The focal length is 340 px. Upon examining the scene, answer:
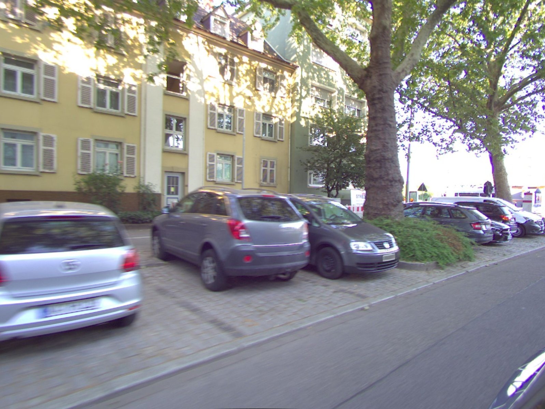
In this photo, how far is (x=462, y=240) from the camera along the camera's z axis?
9.38 m

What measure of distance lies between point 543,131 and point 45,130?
3056 cm

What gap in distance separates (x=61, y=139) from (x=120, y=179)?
2873 mm

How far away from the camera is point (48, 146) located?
14.0m

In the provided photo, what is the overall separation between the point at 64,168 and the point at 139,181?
133 inches

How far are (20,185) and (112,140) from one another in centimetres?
425

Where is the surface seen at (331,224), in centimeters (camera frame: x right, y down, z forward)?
(120, 40, 697)

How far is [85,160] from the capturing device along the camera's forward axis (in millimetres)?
14954

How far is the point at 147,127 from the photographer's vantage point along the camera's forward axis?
16729 millimetres

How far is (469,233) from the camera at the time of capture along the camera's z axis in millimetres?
11128

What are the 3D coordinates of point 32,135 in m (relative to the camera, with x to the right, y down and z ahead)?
(-10.10, -2.79, 13.79)

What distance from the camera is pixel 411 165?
100 feet

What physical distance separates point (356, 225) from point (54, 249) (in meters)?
5.53

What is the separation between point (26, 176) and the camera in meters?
13.6

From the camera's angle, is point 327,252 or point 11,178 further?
point 11,178

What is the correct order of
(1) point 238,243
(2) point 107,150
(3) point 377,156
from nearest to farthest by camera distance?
(1) point 238,243 → (3) point 377,156 → (2) point 107,150

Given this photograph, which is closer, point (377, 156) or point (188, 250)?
point (188, 250)

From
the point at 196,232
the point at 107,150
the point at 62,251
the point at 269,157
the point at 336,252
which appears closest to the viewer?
the point at 62,251

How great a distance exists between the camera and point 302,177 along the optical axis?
24.0 meters

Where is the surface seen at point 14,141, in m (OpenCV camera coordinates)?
(-10.56, -2.48, 13.37)

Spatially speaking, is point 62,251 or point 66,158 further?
point 66,158

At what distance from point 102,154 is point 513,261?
1641 cm

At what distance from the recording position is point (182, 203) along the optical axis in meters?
7.13
